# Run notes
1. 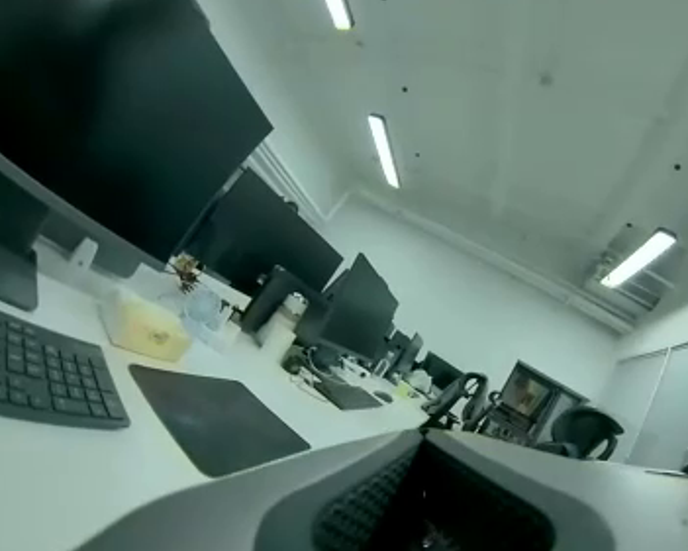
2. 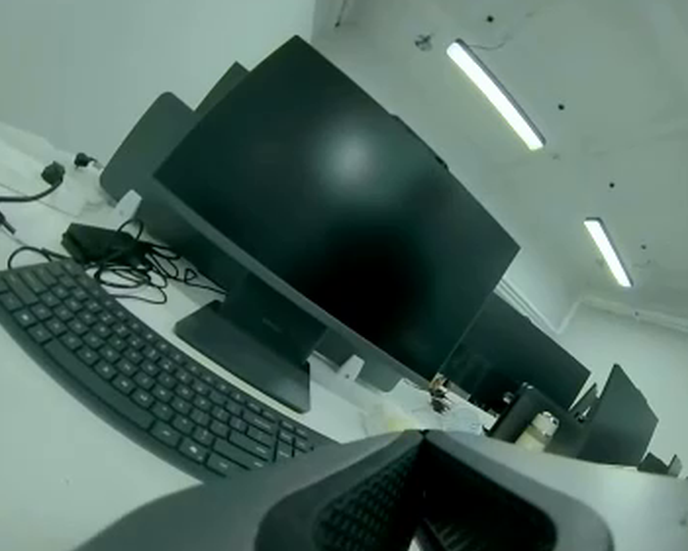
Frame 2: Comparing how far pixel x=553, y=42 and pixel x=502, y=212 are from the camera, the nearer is pixel x=553, y=42.
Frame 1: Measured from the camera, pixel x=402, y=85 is 3.14 metres away.
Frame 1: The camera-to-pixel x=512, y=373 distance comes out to 3.46 metres.
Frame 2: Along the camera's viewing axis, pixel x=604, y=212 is 2.74 metres out.
